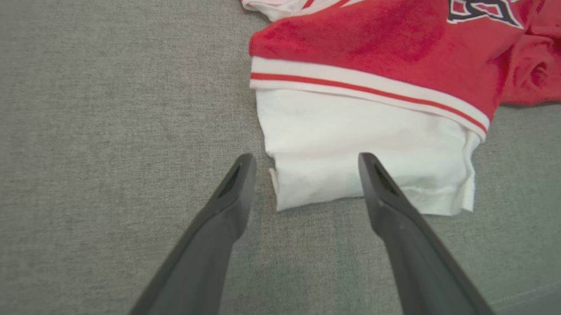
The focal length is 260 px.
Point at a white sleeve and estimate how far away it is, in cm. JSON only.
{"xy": [366, 141], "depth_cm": 15.0}
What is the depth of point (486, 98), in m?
0.170
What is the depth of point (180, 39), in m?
0.157
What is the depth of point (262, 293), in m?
0.127
